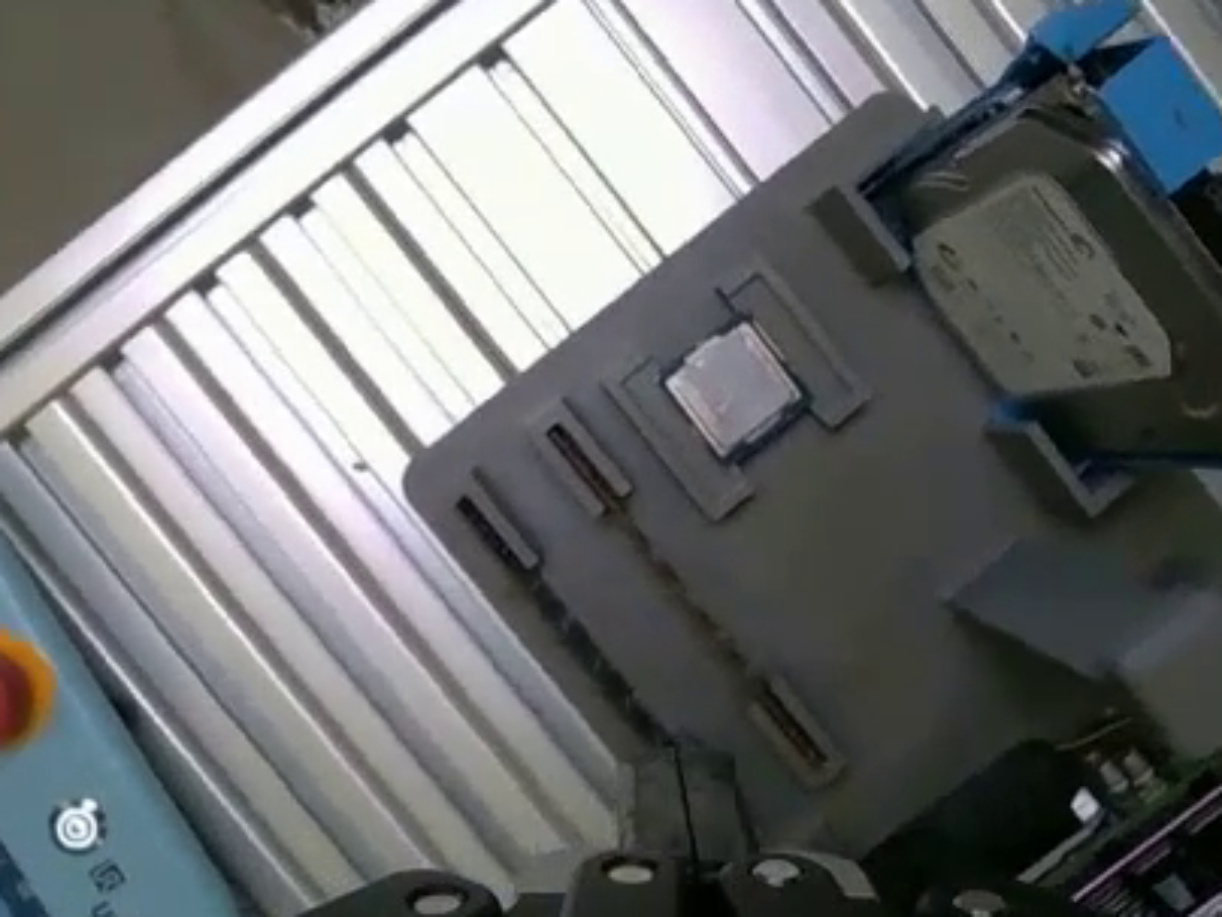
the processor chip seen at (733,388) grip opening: 3.4 centimeters
